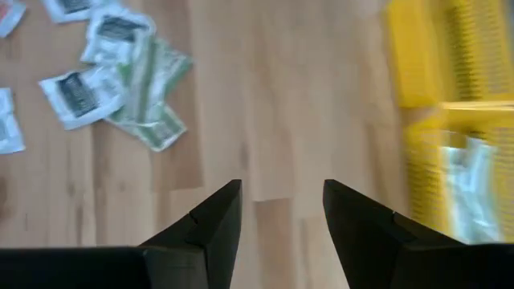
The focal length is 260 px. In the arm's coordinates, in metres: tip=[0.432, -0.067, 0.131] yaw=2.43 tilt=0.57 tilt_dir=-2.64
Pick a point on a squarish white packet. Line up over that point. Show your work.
Squarish white packet: at (86, 93)
Going straight down, the gripper lands at: (238, 188)
Error right in the picture ≈ -0.132 m
Error up in the picture ≈ 0.076 m
Picture right, in the arm's axes = (cos(yaw), sin(yaw)) = (cos(2.43), sin(2.43)) = (-0.757, 0.653)
Picture up, in the arm's axes = (-sin(yaw), cos(yaw)) = (-0.653, -0.757)
Move = error right × picture right + error up × picture up = -0.132 × (-0.757, 0.653) + 0.076 × (-0.653, -0.757) = (0.050, -0.144) m
New position = tip + move = (0.432, -0.067) + (0.050, -0.144) = (0.482, -0.211) m
Length of the move = √(0.050² + (-0.144)²) = 0.152 m
Lined up already (within 0.02 m)? 0.152 ≥ 0.02, so no
